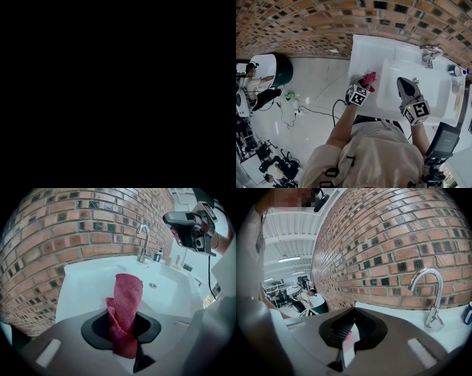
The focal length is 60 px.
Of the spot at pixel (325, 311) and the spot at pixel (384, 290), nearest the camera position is the spot at pixel (384, 290).
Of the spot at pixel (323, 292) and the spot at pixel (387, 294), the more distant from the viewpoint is the spot at pixel (323, 292).
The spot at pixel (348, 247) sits 429 millimeters from the camera.
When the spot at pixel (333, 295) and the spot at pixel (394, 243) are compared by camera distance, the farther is the spot at pixel (333, 295).
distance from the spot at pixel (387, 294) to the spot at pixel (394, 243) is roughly 279 millimeters
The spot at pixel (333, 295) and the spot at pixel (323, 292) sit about 831 millimeters from each other.
